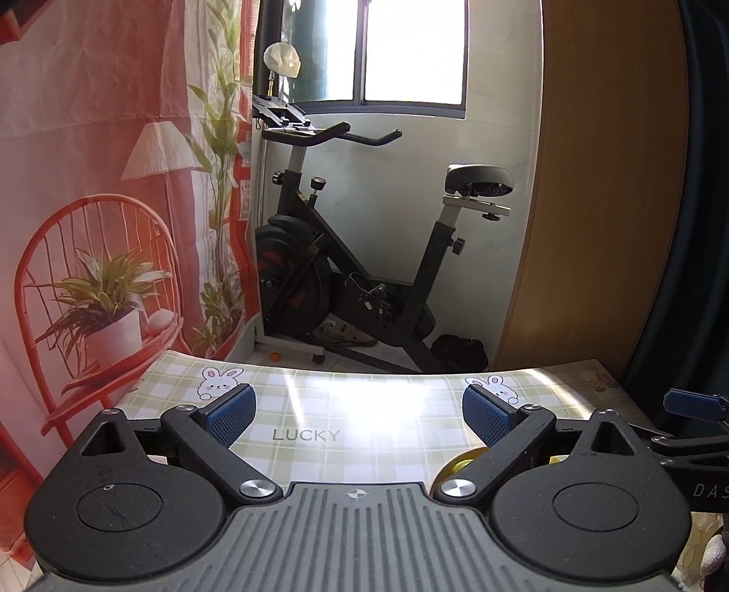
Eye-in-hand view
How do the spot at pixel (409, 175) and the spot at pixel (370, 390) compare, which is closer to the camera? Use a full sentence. In the comparison between the spot at pixel (409, 175) and the spot at pixel (370, 390), the closer to the camera is the spot at pixel (370, 390).
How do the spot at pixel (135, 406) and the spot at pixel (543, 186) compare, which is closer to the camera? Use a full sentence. In the comparison between the spot at pixel (135, 406) and the spot at pixel (543, 186), the closer to the camera is the spot at pixel (135, 406).
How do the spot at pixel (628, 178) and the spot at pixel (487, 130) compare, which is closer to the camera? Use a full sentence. In the comparison between the spot at pixel (628, 178) and the spot at pixel (487, 130), the closer to the camera is the spot at pixel (628, 178).
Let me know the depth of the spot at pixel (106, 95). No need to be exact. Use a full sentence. From the viewpoint of this photo, the spot at pixel (106, 95) is 41 cm away.
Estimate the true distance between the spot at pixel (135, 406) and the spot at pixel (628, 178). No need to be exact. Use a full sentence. The distance separating the spot at pixel (135, 406) and the spot at pixel (628, 178) is roughly 92 cm.
